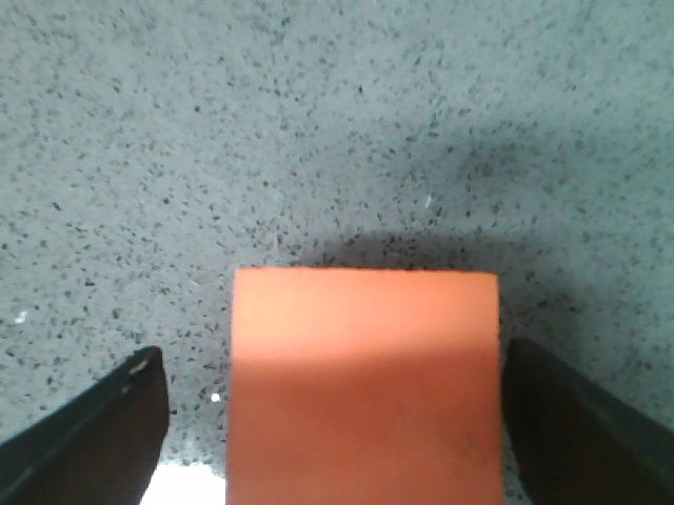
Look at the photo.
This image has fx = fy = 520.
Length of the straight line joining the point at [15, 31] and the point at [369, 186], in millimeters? 147 mm
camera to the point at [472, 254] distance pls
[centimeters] 18.0 cm
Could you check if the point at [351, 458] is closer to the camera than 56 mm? Nope
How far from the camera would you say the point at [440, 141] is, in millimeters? 188 mm
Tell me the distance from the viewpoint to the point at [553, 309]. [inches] 6.9 in
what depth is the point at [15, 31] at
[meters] 0.198 m
